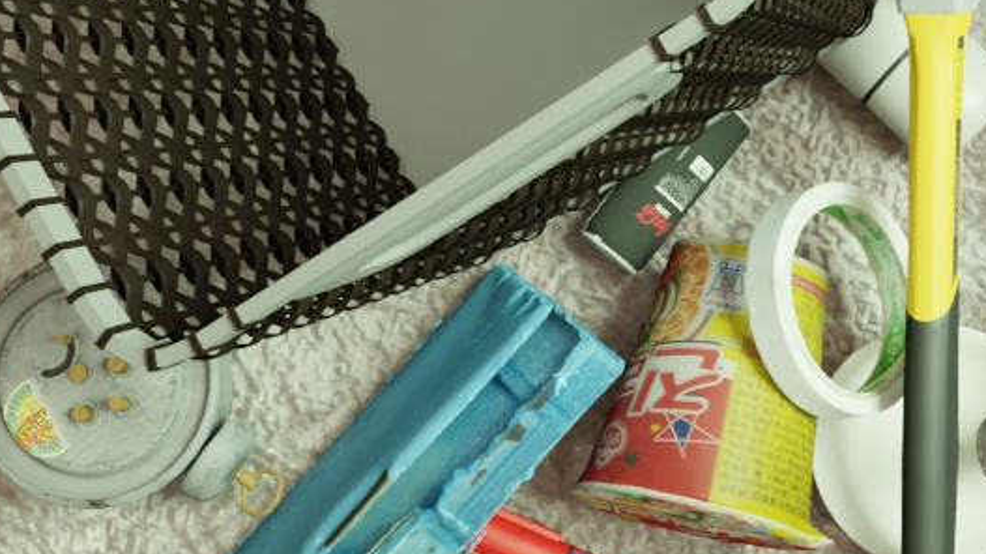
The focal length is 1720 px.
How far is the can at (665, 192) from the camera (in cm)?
72.9
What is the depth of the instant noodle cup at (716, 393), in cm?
70.1
